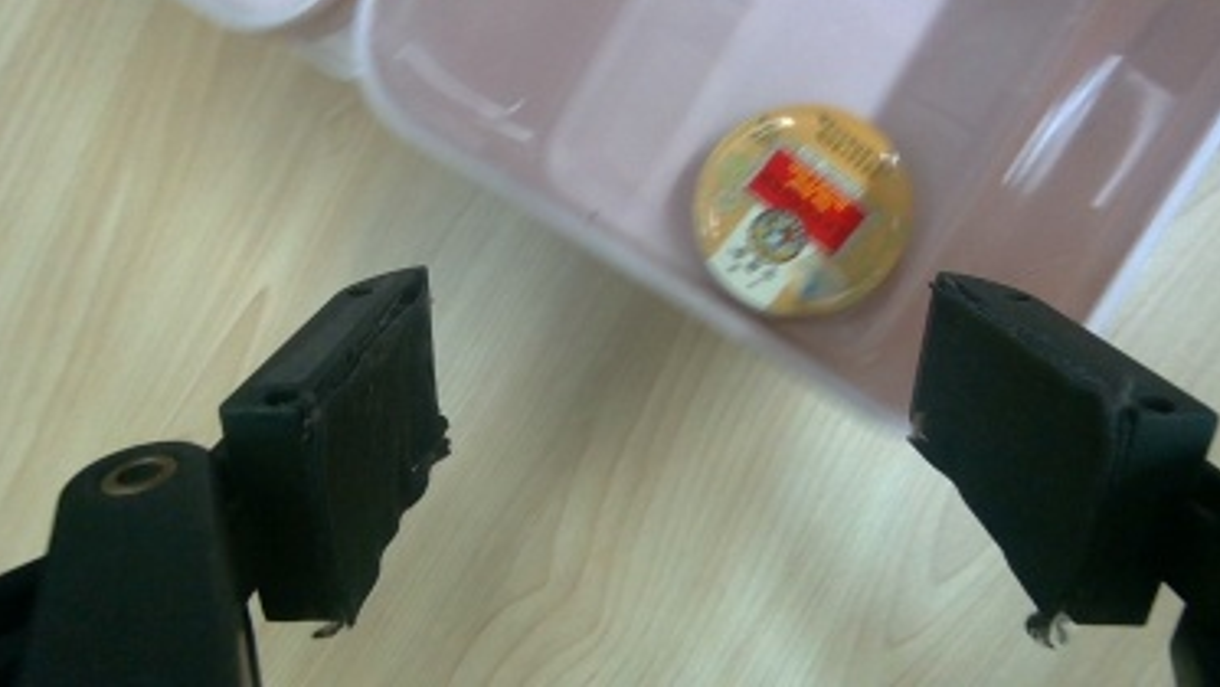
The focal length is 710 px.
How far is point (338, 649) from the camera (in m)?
0.288
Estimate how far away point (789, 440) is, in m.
0.259
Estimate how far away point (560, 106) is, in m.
0.266
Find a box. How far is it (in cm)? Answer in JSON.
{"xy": [560, 37], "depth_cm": 24.4}
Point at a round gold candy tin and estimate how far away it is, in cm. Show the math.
Pixel: (802, 197)
Edge pixels: (695, 211), (910, 211)
Span in the image = 910 - 695 = 215 px
Physical span ≈ 7.2 cm
Depth = focal length × physical span / span in the image = 710 × 7.2 / 215 = 23.8 cm
